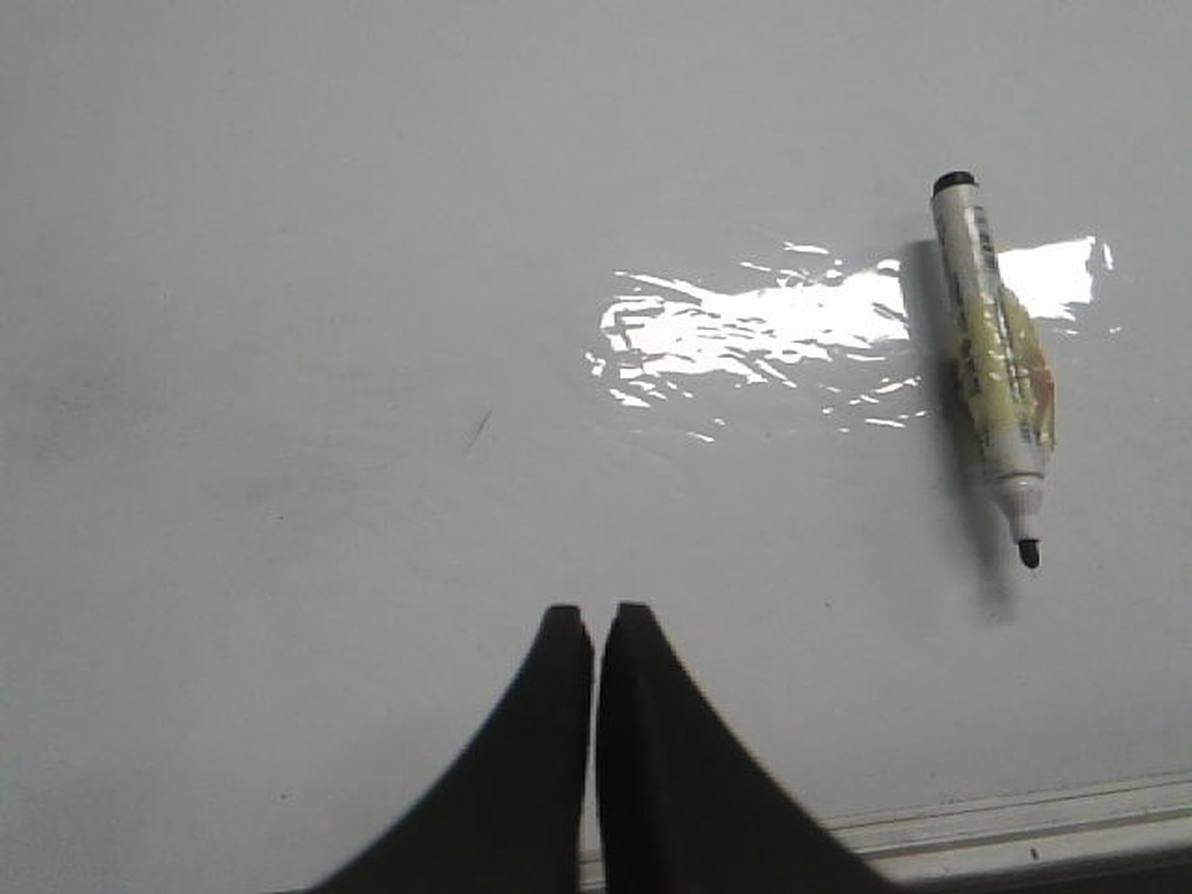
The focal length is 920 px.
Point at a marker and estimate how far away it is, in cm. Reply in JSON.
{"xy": [1008, 386], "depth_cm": 25.1}
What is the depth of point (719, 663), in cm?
27.0
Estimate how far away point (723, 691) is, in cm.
26.7
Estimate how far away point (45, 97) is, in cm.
37.1
